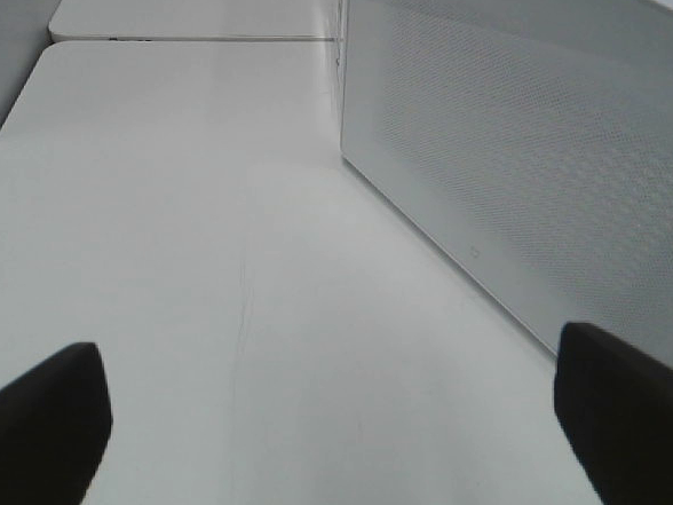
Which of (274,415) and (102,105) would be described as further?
(102,105)

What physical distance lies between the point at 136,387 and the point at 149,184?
0.203 meters

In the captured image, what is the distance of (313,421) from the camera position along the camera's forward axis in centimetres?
37.0

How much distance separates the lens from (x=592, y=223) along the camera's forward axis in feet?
1.049

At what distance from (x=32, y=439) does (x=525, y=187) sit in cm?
31.5

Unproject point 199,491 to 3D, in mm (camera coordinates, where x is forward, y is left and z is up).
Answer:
(341, 81, -141)

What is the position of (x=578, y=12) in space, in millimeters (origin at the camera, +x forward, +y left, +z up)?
(272, -117, 116)

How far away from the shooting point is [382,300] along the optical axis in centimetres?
43.5

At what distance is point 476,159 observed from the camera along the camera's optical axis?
37.8 cm

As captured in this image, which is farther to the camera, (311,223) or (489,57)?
(311,223)

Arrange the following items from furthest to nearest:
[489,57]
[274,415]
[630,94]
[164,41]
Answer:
[164,41] → [274,415] → [489,57] → [630,94]

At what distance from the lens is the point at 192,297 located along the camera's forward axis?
43.3 cm

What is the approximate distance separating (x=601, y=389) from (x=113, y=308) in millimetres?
385

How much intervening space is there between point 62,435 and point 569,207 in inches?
11.72

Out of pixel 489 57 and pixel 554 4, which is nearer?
pixel 554 4

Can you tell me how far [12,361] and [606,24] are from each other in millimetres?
414

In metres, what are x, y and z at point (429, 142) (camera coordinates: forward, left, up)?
(0.412, -0.068, 0.081)

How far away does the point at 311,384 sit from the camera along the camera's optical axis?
0.387m

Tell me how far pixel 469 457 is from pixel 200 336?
20.0 cm

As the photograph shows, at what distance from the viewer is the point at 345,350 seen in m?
0.405

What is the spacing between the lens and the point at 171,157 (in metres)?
0.539

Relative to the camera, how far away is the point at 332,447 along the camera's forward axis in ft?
1.180

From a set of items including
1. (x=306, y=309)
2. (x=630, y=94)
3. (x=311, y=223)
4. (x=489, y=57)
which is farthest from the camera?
(x=311, y=223)
